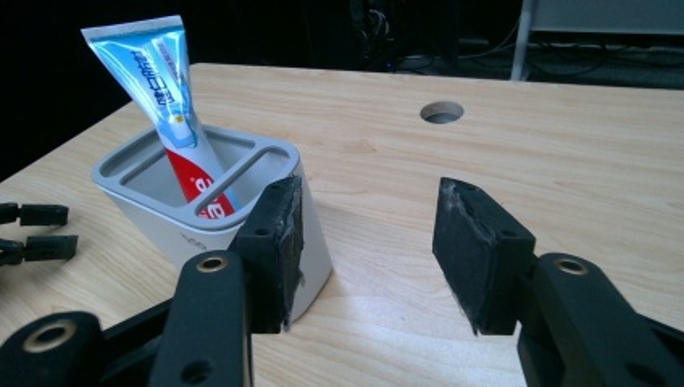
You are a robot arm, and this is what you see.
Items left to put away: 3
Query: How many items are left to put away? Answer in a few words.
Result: 3 items
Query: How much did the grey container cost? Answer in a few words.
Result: Can't tell from the photo.
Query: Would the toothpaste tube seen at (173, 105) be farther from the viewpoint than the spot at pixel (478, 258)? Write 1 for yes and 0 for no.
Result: 1
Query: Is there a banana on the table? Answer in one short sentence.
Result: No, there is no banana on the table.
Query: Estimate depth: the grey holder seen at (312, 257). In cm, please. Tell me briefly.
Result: 24.3cm from the camera.
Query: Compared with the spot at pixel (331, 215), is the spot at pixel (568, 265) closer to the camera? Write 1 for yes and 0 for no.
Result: 1
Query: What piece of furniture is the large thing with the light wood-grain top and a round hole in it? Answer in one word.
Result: Table
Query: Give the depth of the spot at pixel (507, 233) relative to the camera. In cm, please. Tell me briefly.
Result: Its depth is about 7.3cm.
